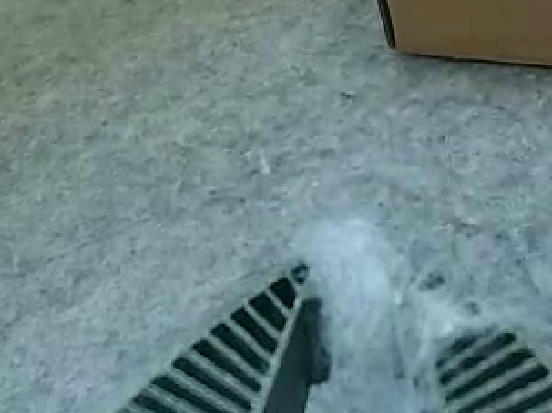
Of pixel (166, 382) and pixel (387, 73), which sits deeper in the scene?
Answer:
Pixel (387, 73)
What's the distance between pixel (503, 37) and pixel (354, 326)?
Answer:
19.6 centimetres
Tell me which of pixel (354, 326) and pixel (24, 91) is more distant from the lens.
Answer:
Pixel (24, 91)
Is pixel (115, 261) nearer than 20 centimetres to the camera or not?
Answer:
No
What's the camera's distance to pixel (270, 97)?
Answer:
32.7 centimetres
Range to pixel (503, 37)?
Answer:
28.8 centimetres
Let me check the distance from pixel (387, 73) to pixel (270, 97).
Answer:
4.7 centimetres
